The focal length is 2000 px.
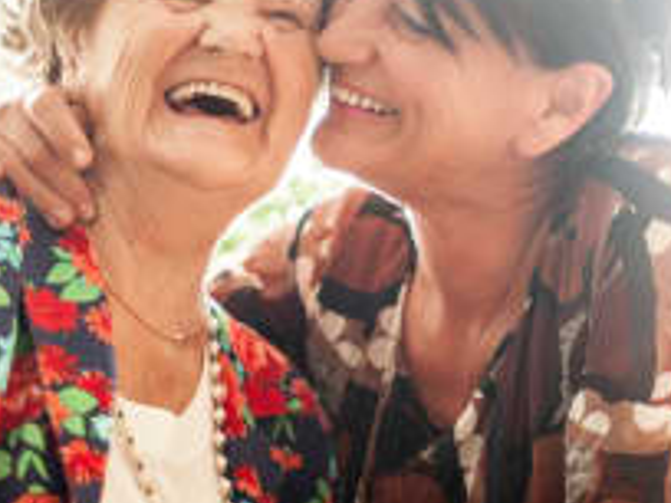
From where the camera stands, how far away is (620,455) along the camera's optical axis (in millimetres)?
1515

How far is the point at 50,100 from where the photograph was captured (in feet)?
5.13

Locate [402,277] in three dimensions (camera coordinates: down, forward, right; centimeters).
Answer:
(2, 187, 6)

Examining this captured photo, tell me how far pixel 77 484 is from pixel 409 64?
563 millimetres

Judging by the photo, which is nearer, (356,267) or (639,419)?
(639,419)

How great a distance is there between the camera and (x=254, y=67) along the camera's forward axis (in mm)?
1589

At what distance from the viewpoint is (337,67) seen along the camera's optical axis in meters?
1.74

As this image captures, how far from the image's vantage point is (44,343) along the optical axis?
4.58 ft

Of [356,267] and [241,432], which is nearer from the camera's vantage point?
[241,432]

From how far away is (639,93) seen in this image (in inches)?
72.8

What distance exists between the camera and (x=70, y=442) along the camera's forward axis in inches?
53.7

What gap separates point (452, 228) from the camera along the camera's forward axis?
184cm

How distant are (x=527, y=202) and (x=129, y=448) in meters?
0.52

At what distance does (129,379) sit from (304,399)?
0.22 m

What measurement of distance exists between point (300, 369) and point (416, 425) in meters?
0.18

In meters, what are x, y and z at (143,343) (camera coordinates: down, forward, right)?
(0.07, 1.57, -0.15)

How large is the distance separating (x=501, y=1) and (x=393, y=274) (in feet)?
0.92

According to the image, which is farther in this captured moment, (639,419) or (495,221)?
(495,221)

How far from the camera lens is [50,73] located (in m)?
1.69

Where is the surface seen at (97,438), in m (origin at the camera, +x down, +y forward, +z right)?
(0.13, 1.38, -0.16)

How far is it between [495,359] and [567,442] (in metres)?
0.15
